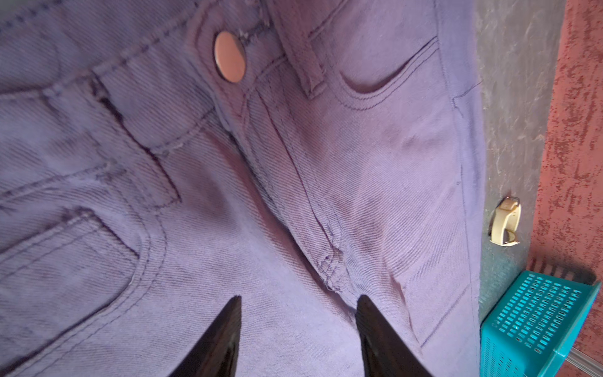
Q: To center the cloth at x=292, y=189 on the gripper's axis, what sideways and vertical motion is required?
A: I'd say 0.3 centimetres to the left and 2.1 centimetres up.
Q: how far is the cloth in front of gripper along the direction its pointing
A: Still 6.8 centimetres.
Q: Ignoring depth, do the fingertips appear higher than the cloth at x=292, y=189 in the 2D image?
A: No.
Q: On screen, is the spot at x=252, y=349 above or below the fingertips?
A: In the image, the spot at x=252, y=349 is below the fingertips.
